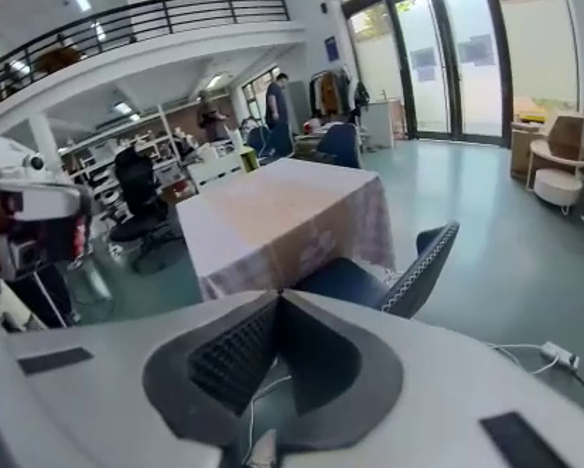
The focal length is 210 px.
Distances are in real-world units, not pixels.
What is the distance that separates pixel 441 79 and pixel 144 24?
16.644 ft

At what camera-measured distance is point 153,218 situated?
1.851m

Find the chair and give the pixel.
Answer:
(413, 272)

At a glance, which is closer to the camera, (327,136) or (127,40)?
(327,136)

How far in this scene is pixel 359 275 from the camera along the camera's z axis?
82.0 cm

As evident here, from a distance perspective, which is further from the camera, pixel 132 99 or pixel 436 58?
pixel 132 99

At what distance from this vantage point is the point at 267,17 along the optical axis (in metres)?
3.098

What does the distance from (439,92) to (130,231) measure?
4510 mm

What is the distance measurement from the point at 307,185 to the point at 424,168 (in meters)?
2.264

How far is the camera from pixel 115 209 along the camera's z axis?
3.135 m

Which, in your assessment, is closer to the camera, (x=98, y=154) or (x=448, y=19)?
(x=448, y=19)

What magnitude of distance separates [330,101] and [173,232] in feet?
11.633

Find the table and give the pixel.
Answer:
(279, 211)

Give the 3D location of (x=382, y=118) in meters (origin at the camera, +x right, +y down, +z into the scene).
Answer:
(1.565, -1.904, 3.108)

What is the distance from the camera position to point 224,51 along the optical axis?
2825 millimetres

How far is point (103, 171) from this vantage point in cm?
285.1

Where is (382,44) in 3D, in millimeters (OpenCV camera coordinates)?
(1657, -3230, 2670)

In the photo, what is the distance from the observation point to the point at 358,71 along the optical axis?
3354 mm

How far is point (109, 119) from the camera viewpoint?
443.2 cm
